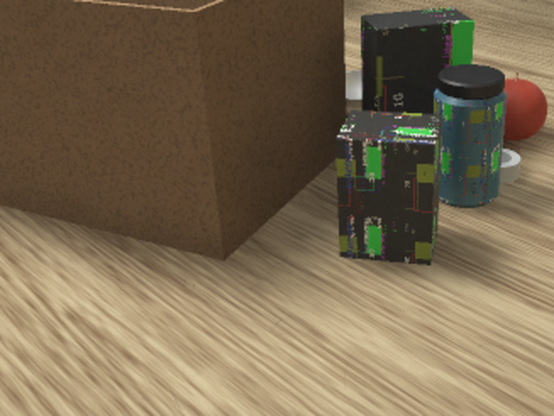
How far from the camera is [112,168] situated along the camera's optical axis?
2.224ft

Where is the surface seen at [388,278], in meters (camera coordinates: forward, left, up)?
(0.619, -0.094, -0.059)

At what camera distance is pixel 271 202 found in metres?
0.72

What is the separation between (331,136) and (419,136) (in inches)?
8.93

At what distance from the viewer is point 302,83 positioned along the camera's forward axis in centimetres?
72.8

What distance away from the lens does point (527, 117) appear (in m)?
0.80

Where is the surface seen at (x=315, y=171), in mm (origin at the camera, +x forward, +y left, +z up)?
(793, -42, 39)

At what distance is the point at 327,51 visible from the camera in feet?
2.51

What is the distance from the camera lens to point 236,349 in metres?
0.55

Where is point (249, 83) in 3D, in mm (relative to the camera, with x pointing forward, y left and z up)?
(643, 23, 108)

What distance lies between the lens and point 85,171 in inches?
27.48

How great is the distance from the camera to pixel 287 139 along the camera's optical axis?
722 mm

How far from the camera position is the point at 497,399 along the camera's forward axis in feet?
1.59
